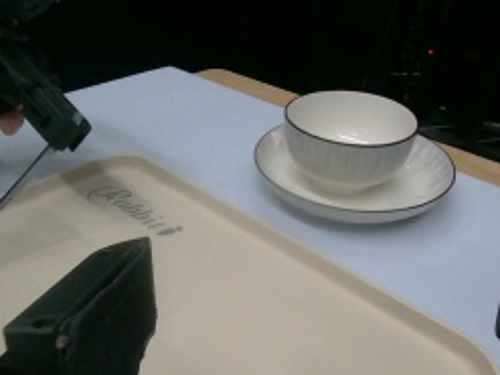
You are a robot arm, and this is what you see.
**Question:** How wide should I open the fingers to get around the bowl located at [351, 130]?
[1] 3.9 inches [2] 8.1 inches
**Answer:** [1]

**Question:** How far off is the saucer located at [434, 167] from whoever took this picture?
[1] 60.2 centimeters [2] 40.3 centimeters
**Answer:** [2]

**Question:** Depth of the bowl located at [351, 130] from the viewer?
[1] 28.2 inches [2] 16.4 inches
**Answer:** [2]

